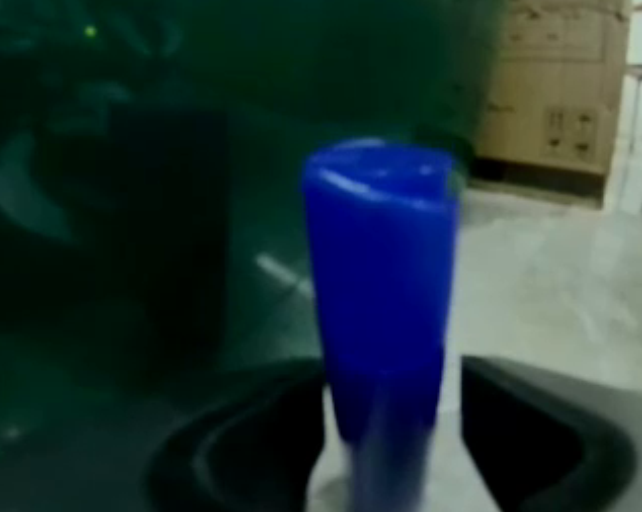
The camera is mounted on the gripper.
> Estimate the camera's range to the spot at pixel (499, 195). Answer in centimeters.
52.1
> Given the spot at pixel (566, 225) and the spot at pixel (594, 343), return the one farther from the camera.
spot at pixel (566, 225)
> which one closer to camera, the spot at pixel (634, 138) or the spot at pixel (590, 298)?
spot at pixel (590, 298)
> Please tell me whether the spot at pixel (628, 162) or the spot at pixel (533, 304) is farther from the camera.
spot at pixel (628, 162)
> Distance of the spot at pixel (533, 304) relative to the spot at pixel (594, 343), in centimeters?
6.9
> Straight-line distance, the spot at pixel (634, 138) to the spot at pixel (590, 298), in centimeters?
158.2
